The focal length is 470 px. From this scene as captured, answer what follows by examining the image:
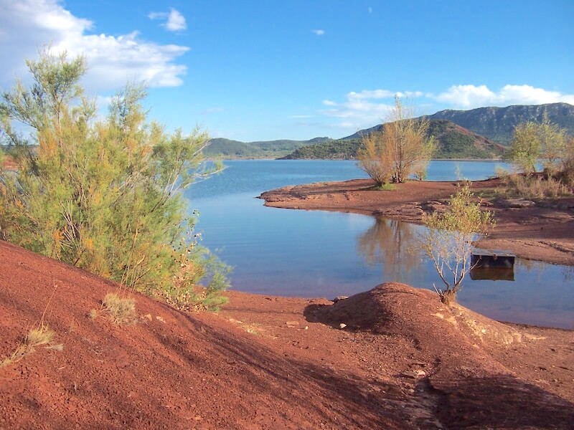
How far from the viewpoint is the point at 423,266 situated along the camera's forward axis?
18578 mm

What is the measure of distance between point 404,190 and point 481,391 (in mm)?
35539

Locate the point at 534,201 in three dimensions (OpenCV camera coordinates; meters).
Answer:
(15.82, -0.90, 30.11)

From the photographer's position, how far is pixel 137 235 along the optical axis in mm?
8039

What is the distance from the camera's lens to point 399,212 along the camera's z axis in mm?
33562

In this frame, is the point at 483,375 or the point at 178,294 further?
the point at 178,294

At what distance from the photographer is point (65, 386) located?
12.2ft

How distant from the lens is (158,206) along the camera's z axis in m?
9.08

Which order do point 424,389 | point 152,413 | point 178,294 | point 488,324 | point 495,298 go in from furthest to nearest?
point 495,298
point 488,324
point 178,294
point 424,389
point 152,413

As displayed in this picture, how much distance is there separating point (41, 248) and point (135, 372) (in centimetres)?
430

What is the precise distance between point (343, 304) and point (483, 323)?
3.21 metres

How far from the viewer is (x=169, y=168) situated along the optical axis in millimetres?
9648

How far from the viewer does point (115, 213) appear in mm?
8562

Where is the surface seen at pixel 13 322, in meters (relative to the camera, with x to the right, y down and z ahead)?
(-2.45, 0.96, 4.23)

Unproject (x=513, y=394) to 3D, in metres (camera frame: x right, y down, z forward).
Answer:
(3.13, 2.49, 6.51)

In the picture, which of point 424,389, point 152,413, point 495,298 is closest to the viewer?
point 152,413

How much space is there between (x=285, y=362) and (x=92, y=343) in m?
2.78

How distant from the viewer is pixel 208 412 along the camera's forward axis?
13.5 feet

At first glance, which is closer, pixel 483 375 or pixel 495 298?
pixel 483 375

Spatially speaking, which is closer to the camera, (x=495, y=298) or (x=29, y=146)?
(x=29, y=146)

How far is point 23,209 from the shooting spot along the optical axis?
25.9ft

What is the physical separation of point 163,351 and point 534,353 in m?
7.92

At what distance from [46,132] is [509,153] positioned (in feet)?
126
